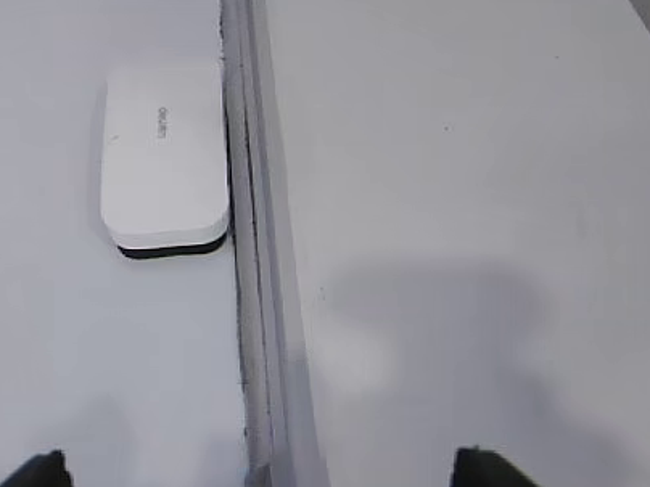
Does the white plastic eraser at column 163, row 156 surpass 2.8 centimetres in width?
yes
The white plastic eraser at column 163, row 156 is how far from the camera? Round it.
41 centimetres, roughly.
